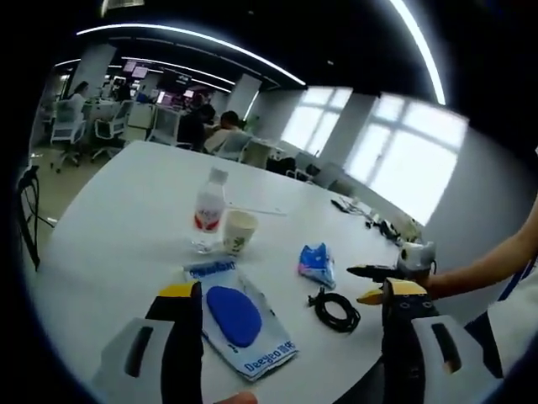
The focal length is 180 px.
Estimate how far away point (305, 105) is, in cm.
401.8
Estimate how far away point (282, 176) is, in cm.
128.3
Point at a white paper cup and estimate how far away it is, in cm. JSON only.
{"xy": [239, 227], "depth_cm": 33.2}
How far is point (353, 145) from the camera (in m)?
2.83
